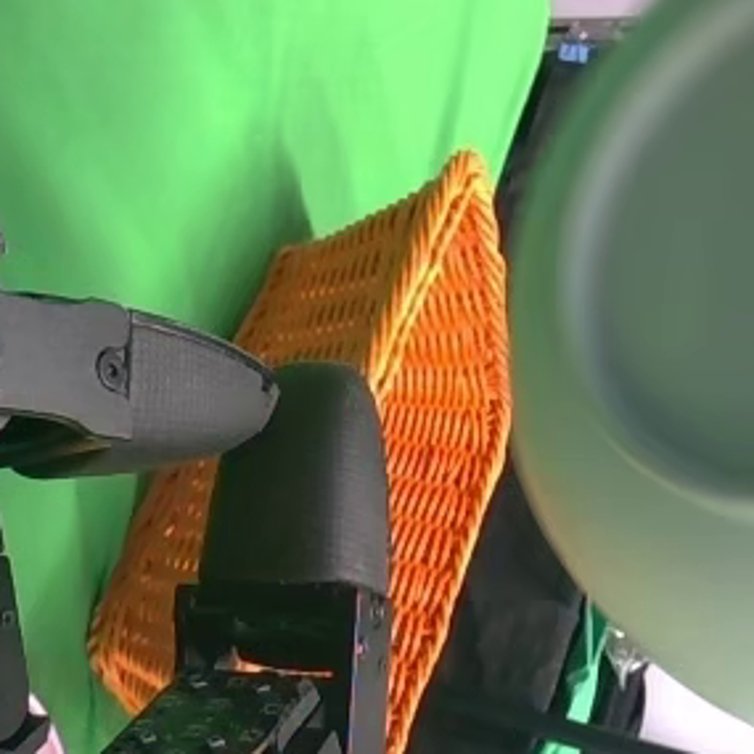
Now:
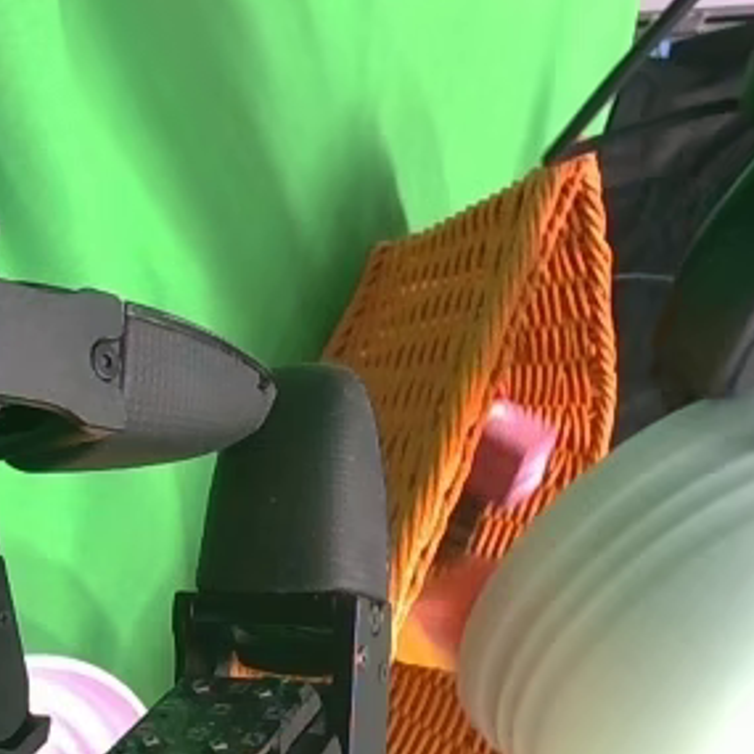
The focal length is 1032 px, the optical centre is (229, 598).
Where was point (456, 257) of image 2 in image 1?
[352, 265]
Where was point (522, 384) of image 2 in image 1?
[419, 388]
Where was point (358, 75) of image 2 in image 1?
[261, 85]
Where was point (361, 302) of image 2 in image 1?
[263, 306]
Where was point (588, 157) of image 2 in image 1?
[479, 170]
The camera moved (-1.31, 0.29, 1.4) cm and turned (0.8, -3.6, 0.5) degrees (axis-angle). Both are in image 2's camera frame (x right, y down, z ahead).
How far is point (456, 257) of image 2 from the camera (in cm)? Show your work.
In image 1: (352, 265)
Lens distortion: small
Corrected for the turn = (352, 265) rotated by (-0.8, 3.6, -0.5) degrees = (415, 276)
Disparity in x = 415 - 456 = -41 px
Pixels from centre = 415 - 229 = 186 px
Depth = (focal length * move right - pixels from centre * move ahead) / disparity = (1032 * (-1.31) - 186 * 1.4) / (-41) = (-1351.92 - 260.4) / (-41) = -1612.32 / (-41) = 39.3 cm
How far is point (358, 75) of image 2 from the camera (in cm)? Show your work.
In image 1: (261, 85)
Lens distortion: small
Corrected for the turn = (261, 85) rotated by (-0.8, 3.6, -0.5) degrees = (321, 100)
Disparity in x = 321 - 358 = -37 px
Pixels from centre = 321 - 229 = 92 px
Depth = (focal length * move right - pixels from centre * move ahead) / disparity = (1032 * (-1.31) - 92 * 1.4) / (-37) = (-1351.92 - 128.8) / (-37) = -1480.72 / (-37) = 40.0 cm
